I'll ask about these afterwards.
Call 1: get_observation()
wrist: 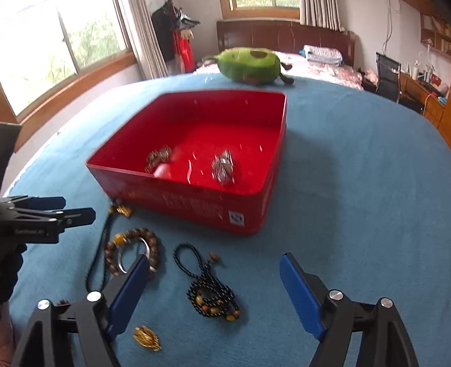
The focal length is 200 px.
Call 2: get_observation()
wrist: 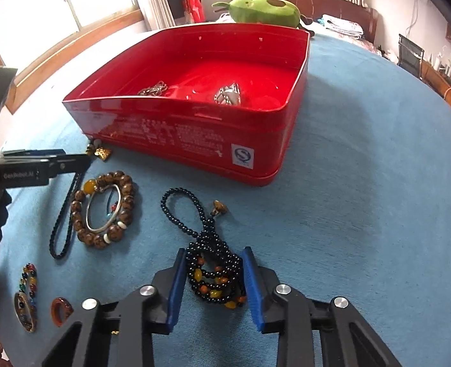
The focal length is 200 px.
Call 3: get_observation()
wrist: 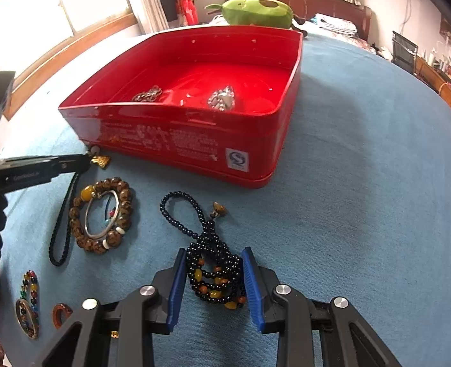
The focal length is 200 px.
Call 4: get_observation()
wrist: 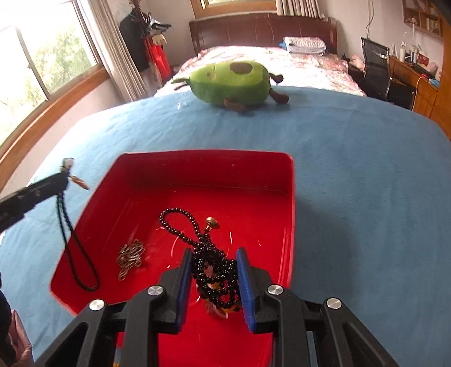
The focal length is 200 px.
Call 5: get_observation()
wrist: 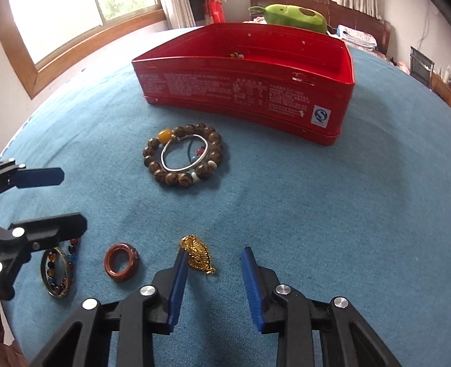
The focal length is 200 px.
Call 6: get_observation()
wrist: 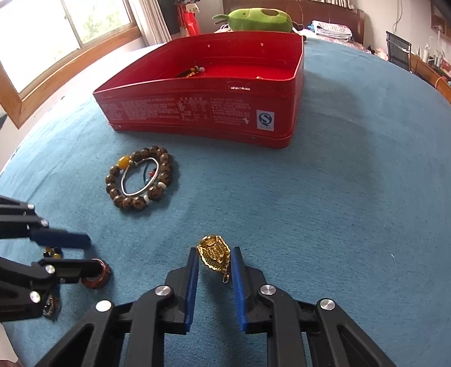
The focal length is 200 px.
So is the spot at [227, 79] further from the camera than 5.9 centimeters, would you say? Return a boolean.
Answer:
true
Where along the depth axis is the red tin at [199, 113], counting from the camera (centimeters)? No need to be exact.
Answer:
18
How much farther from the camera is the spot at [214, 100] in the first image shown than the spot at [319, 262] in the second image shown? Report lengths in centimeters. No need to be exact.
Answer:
23
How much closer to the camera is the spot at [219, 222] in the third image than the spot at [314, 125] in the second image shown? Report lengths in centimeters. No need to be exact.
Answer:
4
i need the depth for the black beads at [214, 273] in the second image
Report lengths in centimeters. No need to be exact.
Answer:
11
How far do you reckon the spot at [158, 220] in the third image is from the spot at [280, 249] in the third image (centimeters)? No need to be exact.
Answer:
9
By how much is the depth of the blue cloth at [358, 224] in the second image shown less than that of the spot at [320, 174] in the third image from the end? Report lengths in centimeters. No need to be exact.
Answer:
14
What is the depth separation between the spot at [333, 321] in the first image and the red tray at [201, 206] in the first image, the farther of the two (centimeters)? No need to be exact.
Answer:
14
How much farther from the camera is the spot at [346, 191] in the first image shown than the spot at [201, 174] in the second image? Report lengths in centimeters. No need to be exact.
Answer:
7
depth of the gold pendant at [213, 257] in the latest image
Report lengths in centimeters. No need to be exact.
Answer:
12
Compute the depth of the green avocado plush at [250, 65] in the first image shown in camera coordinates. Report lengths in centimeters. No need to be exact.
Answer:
47
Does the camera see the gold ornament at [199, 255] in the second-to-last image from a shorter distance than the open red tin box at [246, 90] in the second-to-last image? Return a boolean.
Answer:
true
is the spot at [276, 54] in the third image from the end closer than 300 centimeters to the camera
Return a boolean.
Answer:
true
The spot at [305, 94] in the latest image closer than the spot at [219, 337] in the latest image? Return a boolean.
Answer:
false
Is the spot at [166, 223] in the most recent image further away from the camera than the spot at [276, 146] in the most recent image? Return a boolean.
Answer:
false
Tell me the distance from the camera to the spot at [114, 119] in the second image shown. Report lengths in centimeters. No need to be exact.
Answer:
15
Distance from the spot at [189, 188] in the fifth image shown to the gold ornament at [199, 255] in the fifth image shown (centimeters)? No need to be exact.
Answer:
6
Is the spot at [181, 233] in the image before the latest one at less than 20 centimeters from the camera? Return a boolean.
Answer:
true
